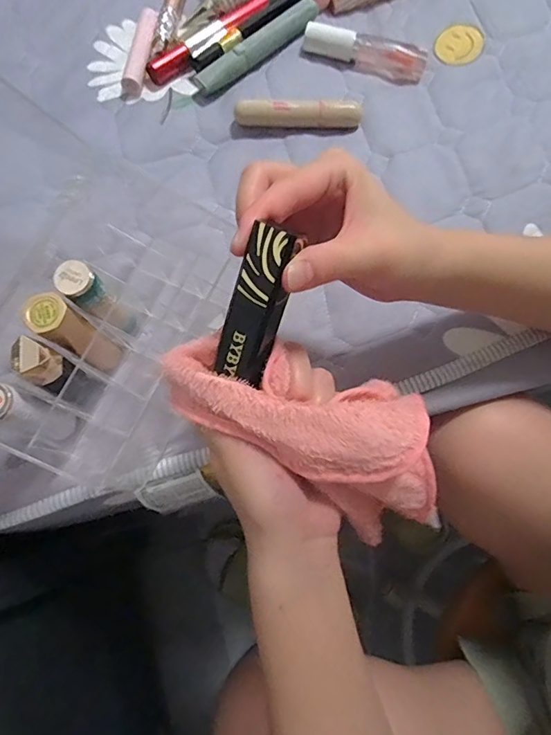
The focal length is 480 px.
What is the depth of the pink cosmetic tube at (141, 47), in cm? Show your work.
Edge pixels: (150, 8), (128, 98)
Real span ≈ 8.1 cm
Span in pixels = √((150 - 128)² + (98 - 8)²) = 93 px
Depth = focal length · real span / span in pixels = 480 · 8.1 / 93 = 41.8 cm
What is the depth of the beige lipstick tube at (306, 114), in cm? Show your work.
Edge pixels: (233, 113), (362, 115)
Real span ≈ 10.6 cm
Span in pixels = √((362 - 233)² + (115 - 113)²) = 129 px
Depth = focal length · real span / span in pixels = 480 · 10.6 / 129 = 39.4 cm
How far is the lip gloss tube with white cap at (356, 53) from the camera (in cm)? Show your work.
Edge pixels: (302, 39), (425, 68)
Real span ≈ 10.8 cm
Span in pixels = √((425 - 302)² + (68 - 39)²) = 126 px
Depth = focal length · real span / span in pixels = 480 · 10.8 / 126 = 41.1 cm
